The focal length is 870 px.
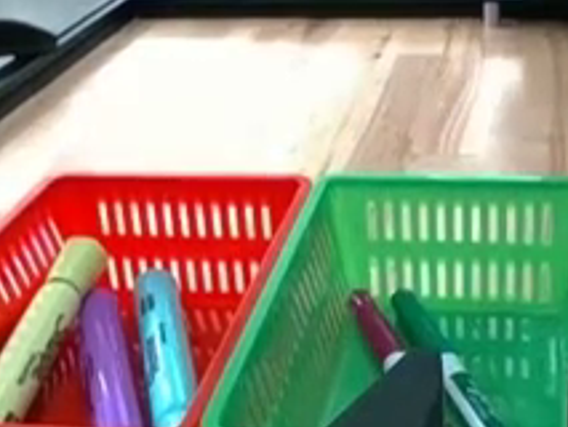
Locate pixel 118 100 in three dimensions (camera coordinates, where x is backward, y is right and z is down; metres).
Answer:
(-0.629, -0.110, -0.078)

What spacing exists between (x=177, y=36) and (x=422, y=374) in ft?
2.212

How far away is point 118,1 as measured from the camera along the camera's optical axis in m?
0.790

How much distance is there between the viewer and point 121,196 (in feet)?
1.237

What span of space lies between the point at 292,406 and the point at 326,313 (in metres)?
0.052

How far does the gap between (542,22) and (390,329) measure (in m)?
0.441

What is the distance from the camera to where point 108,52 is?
72.3cm

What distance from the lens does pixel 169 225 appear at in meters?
0.376

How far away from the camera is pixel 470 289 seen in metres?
0.348

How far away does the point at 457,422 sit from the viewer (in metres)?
0.285

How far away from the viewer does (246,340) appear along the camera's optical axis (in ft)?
0.865

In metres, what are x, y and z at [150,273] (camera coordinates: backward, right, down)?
(-0.364, -0.052, 0.025)

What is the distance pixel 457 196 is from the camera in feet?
1.097

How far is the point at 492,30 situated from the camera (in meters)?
0.678

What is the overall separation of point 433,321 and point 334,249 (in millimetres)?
49

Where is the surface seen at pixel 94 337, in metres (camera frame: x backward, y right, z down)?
(-0.337, -0.068, 0.046)
